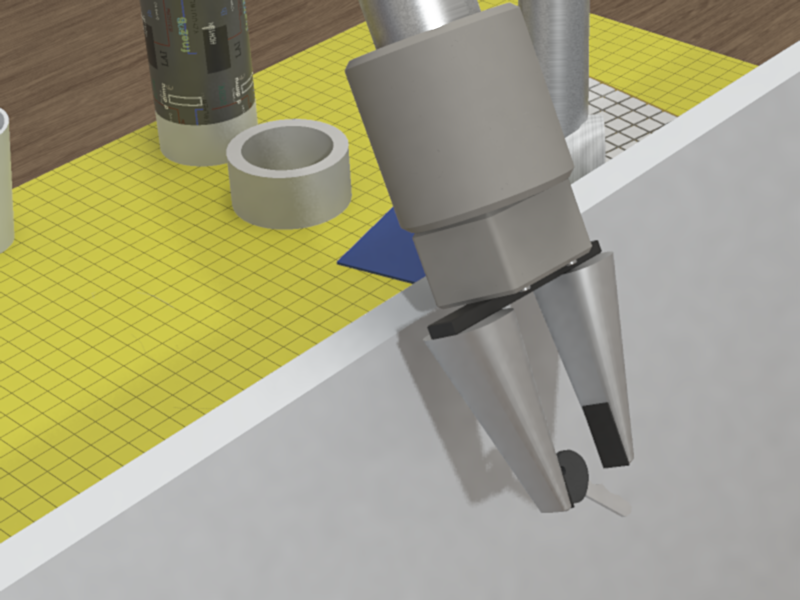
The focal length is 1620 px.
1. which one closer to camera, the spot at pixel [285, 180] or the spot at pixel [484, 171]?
the spot at pixel [484, 171]
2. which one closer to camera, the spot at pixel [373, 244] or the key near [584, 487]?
the key near [584, 487]
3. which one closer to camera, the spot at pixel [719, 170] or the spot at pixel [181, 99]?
the spot at pixel [719, 170]
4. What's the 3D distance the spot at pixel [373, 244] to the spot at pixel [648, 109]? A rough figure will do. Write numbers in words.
thirty centimetres
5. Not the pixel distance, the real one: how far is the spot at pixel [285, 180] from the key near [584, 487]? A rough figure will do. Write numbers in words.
sixty-six centimetres
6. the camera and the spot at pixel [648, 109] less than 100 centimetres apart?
no
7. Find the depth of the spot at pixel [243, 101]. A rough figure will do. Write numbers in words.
one hundred thirty-nine centimetres
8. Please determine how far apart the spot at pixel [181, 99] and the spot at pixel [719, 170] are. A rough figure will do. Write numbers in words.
sixty-five centimetres
